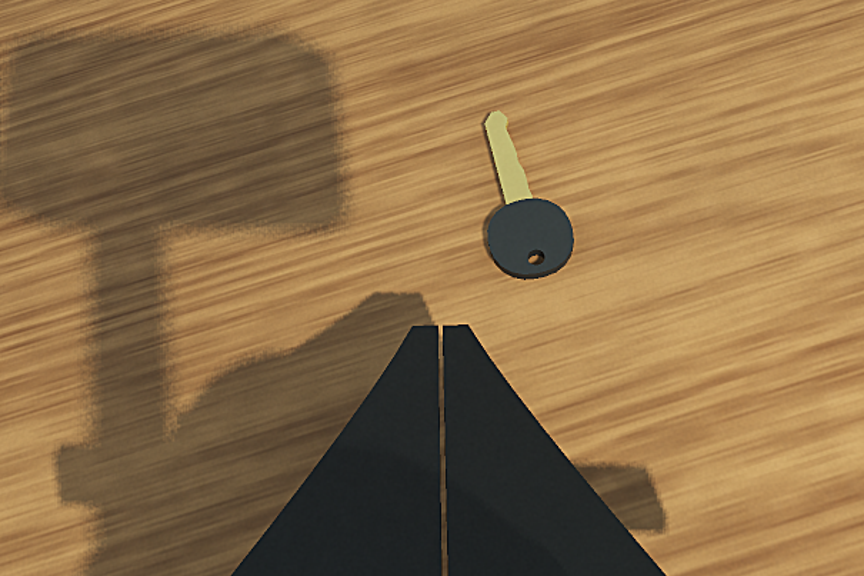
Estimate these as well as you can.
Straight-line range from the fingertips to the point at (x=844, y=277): 9.1 centimetres.
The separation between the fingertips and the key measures 4.5 centimetres.
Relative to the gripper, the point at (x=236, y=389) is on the left.
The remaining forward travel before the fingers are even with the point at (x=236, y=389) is 1.4 centimetres.
